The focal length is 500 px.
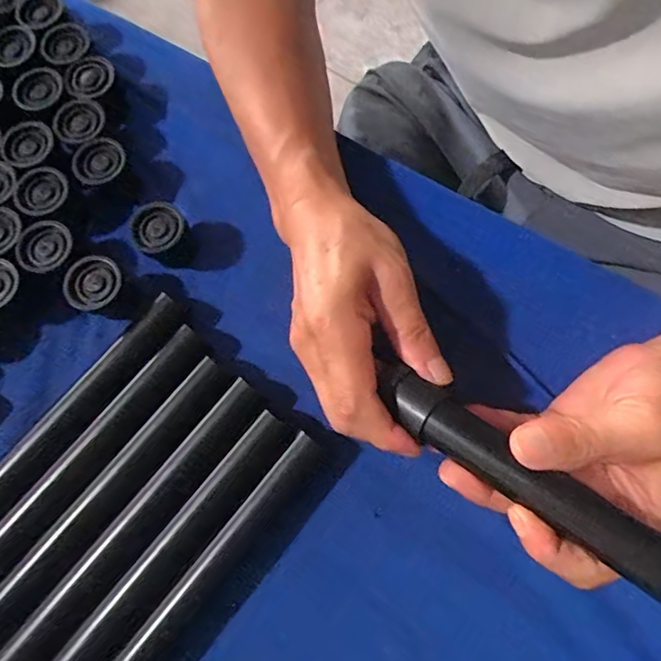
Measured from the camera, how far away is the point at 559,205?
0.397m

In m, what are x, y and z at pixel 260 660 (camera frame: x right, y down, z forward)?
(-0.039, 0.185, 0.283)

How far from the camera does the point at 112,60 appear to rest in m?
0.373

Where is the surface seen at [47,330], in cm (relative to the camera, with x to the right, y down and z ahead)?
(-18.4, 0.0, 33.1)

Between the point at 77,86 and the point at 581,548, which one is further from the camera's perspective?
the point at 77,86

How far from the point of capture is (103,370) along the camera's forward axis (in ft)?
1.016

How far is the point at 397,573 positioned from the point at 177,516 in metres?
0.130

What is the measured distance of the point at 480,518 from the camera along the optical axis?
0.942 feet

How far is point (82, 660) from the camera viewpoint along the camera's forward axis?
0.269 m

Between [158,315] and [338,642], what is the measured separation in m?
0.222

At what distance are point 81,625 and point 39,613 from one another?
2.4 centimetres

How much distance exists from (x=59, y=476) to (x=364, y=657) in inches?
7.97

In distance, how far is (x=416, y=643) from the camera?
279 millimetres

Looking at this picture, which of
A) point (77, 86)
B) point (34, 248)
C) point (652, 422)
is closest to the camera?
point (652, 422)

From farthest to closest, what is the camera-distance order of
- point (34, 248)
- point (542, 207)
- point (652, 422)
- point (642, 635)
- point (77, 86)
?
point (542, 207), point (77, 86), point (34, 248), point (642, 635), point (652, 422)

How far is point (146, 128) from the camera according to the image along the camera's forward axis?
0.365 metres

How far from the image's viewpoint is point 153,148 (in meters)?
0.361

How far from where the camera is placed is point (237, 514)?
0.924 feet

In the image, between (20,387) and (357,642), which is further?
(20,387)

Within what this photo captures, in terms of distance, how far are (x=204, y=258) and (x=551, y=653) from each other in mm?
315

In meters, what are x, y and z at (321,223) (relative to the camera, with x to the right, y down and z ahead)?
(-0.005, -0.060, 0.275)

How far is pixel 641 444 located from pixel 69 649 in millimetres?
304
